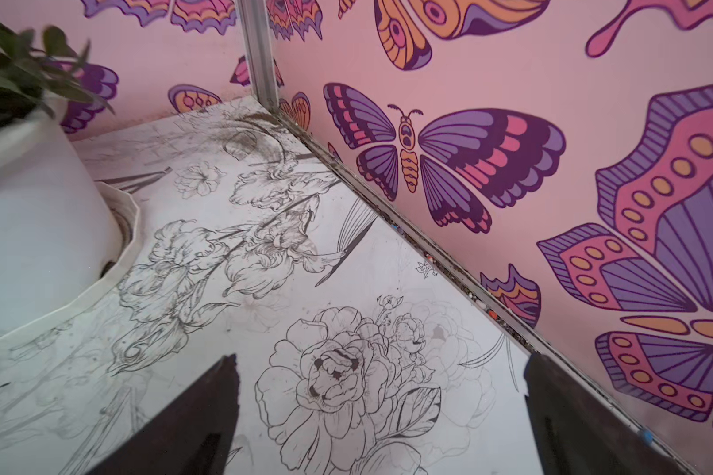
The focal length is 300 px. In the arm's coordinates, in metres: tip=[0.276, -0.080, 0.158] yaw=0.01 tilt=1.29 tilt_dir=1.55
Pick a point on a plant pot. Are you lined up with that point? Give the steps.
Plant pot: at (32, 220)
Going straight down, the gripper lands at: (362, 466)
Offset right in the picture ≈ -0.229 m
Offset up in the picture ≈ 0.101 m
Picture right, in the arm's axes = (cos(yaw), sin(yaw)) = (cos(0.01), sin(0.01)) = (1.000, 0.010)
Picture up, in the arm's axes = (-sin(yaw), cos(yaw)) = (-0.010, 1.000)
Move = offset right · picture right + offset up · picture up = -0.229 · (1.000, 0.010) + 0.101 · (-0.010, 1.000) = (-0.230, 0.099) m
Goal = tip + move = (0.276, -0.080) + (-0.230, 0.099) = (0.046, 0.019) m
Distance to move = √((-0.230)² + 0.099²) = 0.250 m
Lined up (within 0.02 m)? 0.250 ≥ 0.02, so no
